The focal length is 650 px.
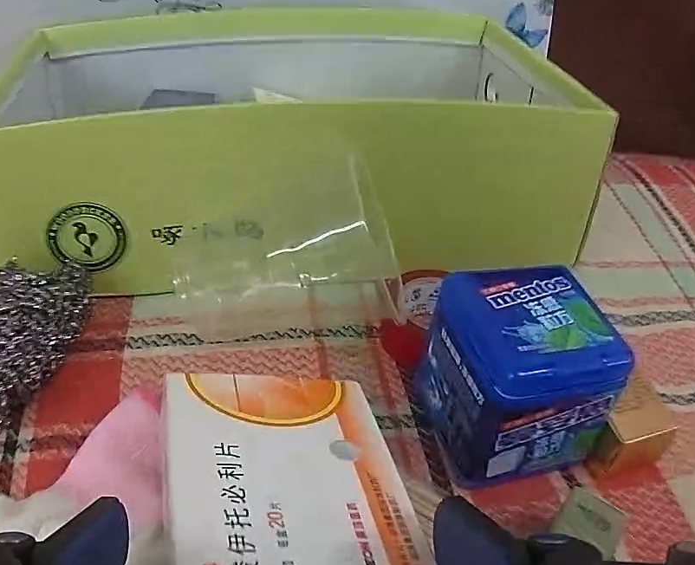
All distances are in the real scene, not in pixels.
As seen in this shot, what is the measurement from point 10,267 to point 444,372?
0.169 meters

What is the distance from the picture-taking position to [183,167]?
0.241m

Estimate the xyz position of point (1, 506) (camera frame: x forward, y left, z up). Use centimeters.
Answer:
(17.2, 10.8, -6.9)

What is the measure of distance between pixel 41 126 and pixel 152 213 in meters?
0.058

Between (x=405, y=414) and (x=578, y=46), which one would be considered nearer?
(x=405, y=414)

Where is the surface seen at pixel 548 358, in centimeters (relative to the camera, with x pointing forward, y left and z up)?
(18.7, -6.1, -2.2)

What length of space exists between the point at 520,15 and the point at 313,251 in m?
0.239

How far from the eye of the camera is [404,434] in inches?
8.98

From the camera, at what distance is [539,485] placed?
0.707 ft

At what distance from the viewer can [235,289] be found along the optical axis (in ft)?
0.908

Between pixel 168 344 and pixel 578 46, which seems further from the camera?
pixel 578 46

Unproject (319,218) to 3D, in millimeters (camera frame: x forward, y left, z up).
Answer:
(267, 11, 26)

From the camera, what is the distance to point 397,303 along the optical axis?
262mm

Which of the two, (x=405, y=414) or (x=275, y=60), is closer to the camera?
(x=405, y=414)

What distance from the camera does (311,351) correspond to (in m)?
0.258

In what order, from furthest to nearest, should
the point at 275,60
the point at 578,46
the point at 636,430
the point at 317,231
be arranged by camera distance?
the point at 578,46
the point at 275,60
the point at 317,231
the point at 636,430

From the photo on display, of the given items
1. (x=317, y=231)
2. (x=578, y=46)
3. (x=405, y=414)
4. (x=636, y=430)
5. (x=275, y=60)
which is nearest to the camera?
(x=636, y=430)

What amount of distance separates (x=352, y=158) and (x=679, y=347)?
0.183 meters

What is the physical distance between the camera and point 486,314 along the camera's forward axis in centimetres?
19.9

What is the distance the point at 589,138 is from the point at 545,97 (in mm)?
62

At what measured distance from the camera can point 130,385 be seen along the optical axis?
235 millimetres

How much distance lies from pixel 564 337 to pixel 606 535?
0.063 meters

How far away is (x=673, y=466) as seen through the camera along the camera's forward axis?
0.227 m
